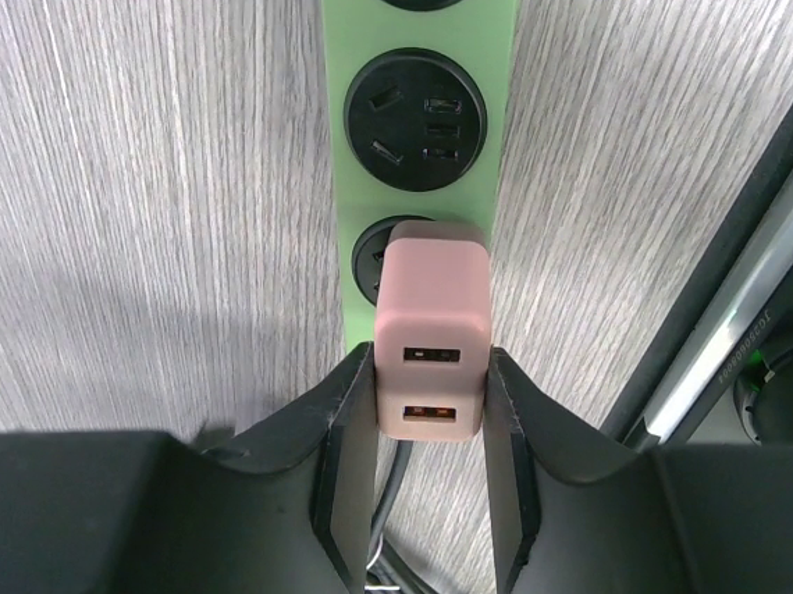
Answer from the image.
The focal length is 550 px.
Measure longest side of the plug at pixel (433,306). Use cm. Number only.
=> 5.8
How broad is the plug at pixel (433,306)? Use cm. Number only.
=> 2.6
Could you work out the distance between the light green socket at pixel (473,32) and the plug at pixel (433,306)? Use cm. Number only.
=> 6.3
